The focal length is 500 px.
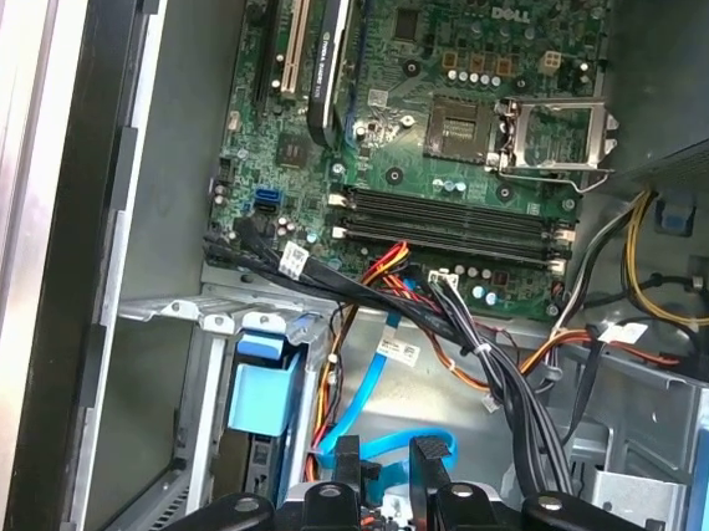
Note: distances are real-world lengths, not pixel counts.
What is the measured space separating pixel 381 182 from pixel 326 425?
6.43 inches

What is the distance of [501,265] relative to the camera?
332 mm

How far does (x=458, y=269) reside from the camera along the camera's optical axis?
1.062 feet

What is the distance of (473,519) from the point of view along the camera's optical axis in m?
0.101

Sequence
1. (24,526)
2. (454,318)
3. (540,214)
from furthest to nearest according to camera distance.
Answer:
(540,214) > (454,318) > (24,526)

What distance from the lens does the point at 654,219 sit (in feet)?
1.112

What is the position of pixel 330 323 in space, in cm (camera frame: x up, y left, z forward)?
(-3.5, 1.4, 29.4)

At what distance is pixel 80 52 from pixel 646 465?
286 millimetres

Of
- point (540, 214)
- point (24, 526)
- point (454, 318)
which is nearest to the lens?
point (24, 526)

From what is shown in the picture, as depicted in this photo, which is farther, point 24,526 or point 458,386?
point 458,386

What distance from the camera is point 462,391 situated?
351 mm

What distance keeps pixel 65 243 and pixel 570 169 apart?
0.284 metres

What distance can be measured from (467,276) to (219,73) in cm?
20.9

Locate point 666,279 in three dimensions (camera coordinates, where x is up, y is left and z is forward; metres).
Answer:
(-0.009, -0.215, 0.337)

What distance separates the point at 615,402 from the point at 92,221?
25.1cm

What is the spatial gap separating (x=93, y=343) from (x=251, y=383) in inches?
2.44

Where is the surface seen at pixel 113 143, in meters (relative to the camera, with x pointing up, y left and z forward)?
(0.046, 0.091, 0.185)

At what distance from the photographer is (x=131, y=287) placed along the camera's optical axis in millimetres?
239

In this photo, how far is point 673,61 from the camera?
0.258 meters

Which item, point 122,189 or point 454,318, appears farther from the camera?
point 454,318

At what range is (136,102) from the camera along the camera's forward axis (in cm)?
19.0

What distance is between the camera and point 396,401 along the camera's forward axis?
354 millimetres
